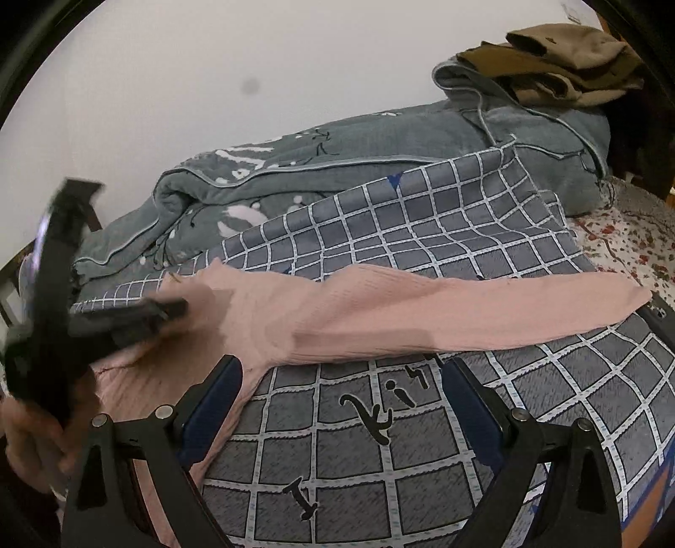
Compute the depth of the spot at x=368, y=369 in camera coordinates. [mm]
180 millimetres, roughly.
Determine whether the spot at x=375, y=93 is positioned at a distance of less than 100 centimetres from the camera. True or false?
true
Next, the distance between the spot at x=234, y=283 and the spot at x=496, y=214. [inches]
Best guess: 15.2 inches.
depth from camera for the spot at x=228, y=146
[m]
That's 0.697 metres.
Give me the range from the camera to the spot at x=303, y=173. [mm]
It's roughly 393 millimetres from the lens.
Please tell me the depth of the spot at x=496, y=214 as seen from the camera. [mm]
About 319 millimetres.
